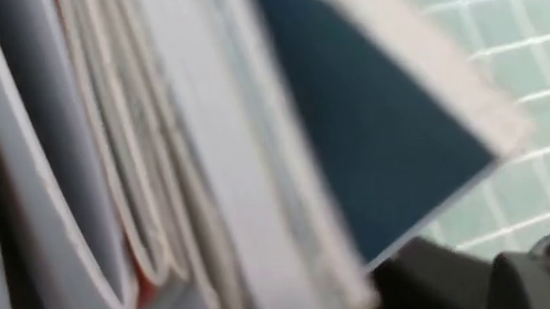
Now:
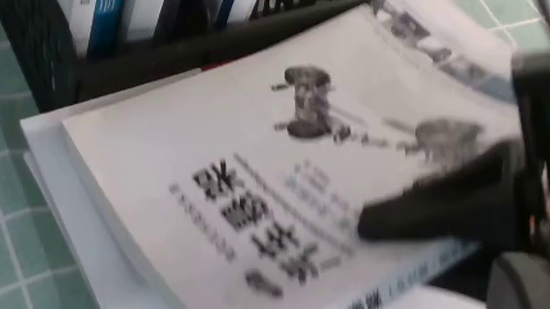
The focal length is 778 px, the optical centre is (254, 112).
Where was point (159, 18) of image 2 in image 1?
out of view
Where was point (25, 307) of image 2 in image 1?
out of view
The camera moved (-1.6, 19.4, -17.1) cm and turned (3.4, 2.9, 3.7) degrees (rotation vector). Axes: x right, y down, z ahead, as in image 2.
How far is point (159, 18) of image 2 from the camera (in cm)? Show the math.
Same point in image 1: out of view, so can't triangulate
Estimated depth ≈ 44.8 cm
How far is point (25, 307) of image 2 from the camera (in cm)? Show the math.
Same point in image 1: out of view, so can't triangulate
Estimated depth ≈ 44.2 cm
